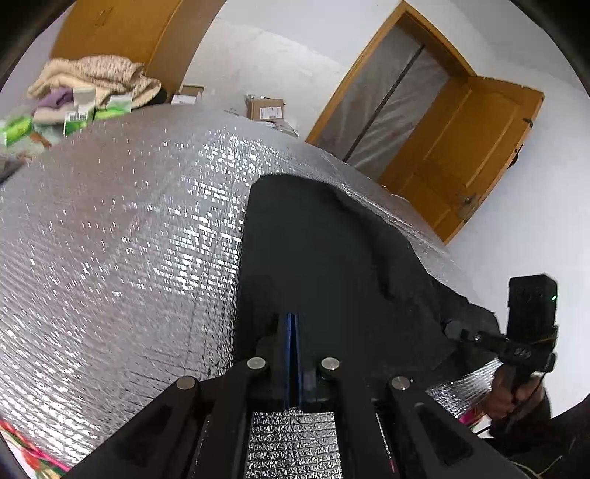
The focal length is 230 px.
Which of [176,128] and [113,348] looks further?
[176,128]

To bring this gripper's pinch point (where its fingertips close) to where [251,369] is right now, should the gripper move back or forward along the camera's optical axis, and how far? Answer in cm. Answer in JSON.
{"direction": "back", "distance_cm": 5.8}

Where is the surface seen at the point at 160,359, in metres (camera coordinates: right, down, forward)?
(-0.063, 0.048, 0.086)

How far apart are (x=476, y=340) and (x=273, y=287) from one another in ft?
0.69

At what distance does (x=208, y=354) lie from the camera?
0.333ft

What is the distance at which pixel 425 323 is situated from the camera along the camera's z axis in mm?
180

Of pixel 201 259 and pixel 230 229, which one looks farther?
pixel 230 229

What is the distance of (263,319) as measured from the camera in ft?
0.42

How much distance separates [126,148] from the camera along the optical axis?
0.19 meters

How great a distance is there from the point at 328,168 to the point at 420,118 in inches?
70.72

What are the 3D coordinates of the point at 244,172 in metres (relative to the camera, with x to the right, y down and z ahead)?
(-0.061, -0.109, 0.268)

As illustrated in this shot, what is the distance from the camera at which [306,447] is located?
0.274 feet

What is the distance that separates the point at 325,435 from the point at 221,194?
0.705ft

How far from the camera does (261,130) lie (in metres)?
0.50

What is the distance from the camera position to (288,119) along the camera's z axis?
129.0cm

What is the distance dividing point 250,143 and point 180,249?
12.25 inches

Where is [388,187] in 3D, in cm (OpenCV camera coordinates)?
(81.4, -60.1, 173.2)

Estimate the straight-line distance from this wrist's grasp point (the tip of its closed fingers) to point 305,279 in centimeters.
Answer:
3.5

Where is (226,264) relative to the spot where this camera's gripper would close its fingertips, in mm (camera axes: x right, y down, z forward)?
(-45, -31, 20)

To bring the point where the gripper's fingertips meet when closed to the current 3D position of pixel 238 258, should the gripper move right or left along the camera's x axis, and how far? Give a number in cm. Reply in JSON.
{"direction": "left", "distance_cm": 3.9}

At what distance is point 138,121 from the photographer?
0.846 ft

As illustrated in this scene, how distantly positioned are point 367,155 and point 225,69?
1.35 metres

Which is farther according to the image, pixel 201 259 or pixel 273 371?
pixel 201 259

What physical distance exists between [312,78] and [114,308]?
5.128ft

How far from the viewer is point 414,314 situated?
7.06 inches

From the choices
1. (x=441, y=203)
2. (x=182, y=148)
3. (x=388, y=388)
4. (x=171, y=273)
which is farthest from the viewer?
(x=441, y=203)

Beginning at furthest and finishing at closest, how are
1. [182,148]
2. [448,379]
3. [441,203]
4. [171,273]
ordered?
[441,203] > [182,148] > [448,379] > [171,273]
